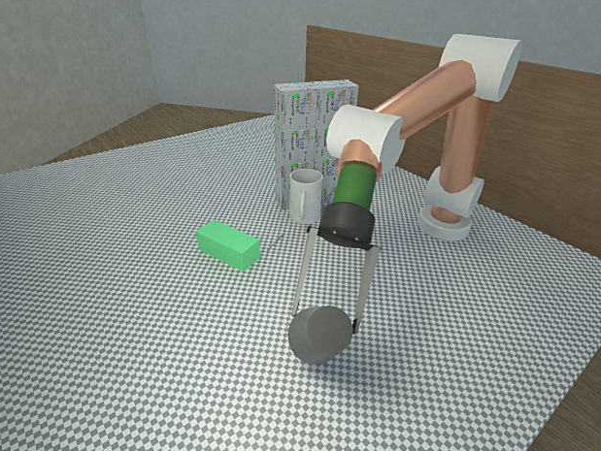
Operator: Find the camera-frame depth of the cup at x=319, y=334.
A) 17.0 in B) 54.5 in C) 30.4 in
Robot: A)
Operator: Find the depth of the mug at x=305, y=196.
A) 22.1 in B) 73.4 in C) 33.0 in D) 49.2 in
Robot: C)
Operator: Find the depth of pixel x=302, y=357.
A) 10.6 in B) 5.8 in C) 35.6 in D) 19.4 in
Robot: D)
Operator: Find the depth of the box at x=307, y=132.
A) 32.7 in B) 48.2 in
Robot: A)
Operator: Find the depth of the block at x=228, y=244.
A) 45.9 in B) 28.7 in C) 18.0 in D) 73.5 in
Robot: B)
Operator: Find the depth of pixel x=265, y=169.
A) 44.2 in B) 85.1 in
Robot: A)
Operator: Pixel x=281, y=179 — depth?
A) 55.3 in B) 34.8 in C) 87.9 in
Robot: B)
